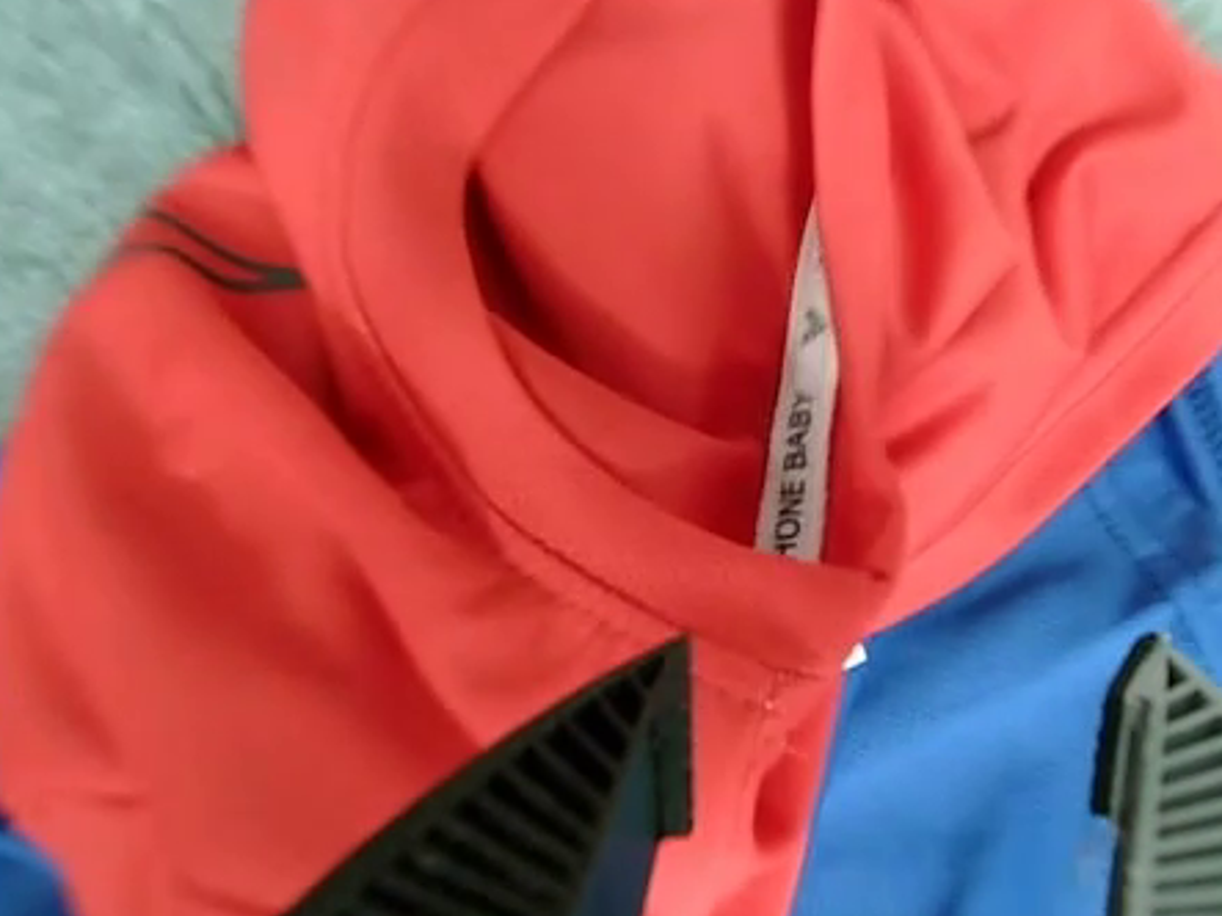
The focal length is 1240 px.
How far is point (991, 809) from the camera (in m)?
0.196
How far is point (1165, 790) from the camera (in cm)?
10.0
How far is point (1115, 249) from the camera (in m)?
0.209
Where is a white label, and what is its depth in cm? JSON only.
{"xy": [793, 503], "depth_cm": 16.6}
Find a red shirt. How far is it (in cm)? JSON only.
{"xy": [395, 434], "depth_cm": 16.3}
